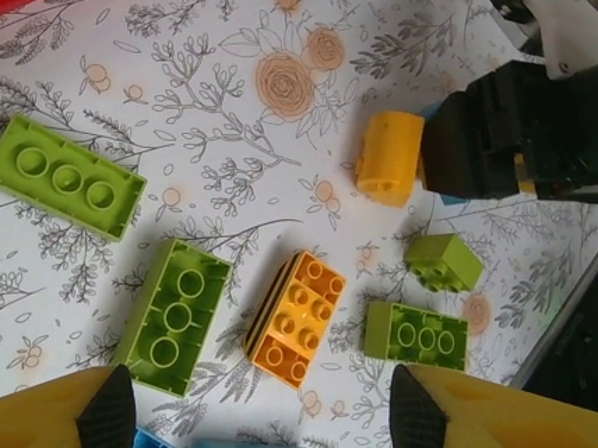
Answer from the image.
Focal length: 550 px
With a barrier placed midway between the orange lego at <295, 313> and the lime green lego at <34, 163>, which side of it in the image, left or right, would the arm reach to grab the lime green lego at <34, 163>? -> Left
Measuring horizontal pixel position from the image's left edge, is the lime green lego at <34, 163> nearer to that edge than the orange lego at <295, 313>? -> Yes
